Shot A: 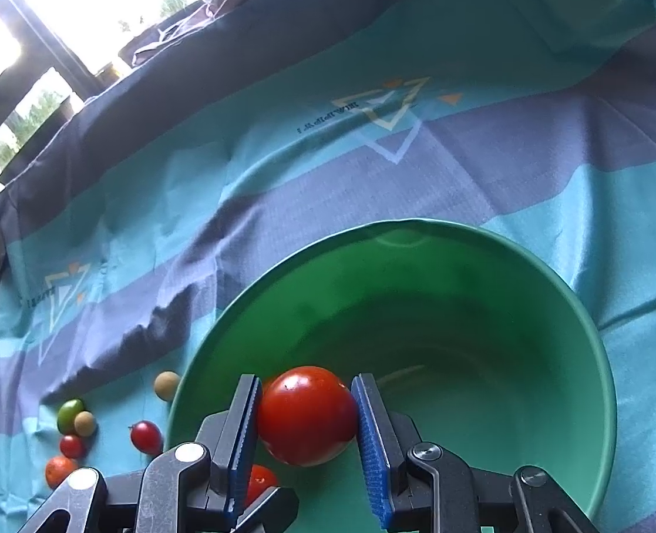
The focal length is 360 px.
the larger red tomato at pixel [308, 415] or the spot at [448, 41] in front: the larger red tomato at pixel [308, 415]
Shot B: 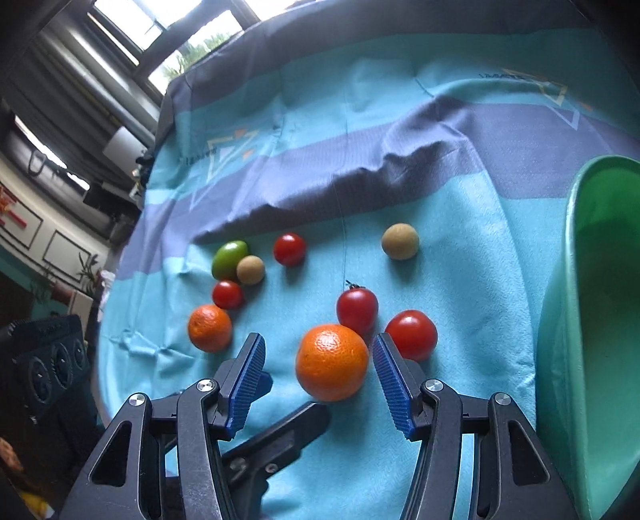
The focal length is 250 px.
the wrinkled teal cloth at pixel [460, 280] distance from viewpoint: 0.133 m
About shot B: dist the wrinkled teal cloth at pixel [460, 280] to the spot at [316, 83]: 0.410 m
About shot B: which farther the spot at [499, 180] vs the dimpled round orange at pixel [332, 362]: the spot at [499, 180]
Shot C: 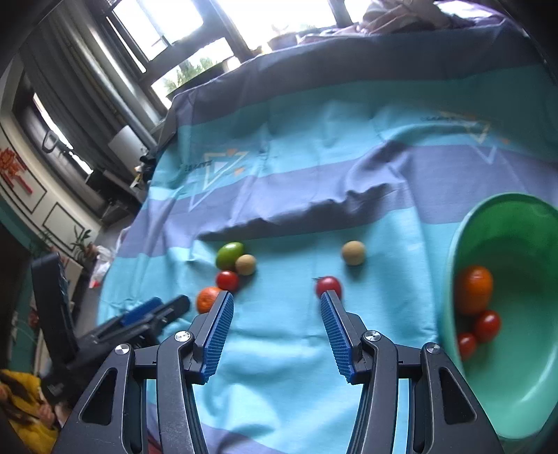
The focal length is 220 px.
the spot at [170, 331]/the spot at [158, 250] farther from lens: the spot at [158, 250]
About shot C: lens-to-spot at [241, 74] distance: 0.452 m
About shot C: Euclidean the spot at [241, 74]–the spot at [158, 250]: 0.494 m
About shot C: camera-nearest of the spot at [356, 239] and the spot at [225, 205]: the spot at [356, 239]
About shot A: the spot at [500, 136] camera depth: 0.318 m
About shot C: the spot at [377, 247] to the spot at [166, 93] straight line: 1.536 m
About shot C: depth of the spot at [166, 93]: 1.043 m
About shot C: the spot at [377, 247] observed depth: 0.212 m
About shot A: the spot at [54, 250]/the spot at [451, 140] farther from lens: the spot at [54, 250]
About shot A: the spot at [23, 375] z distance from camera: 0.426 m
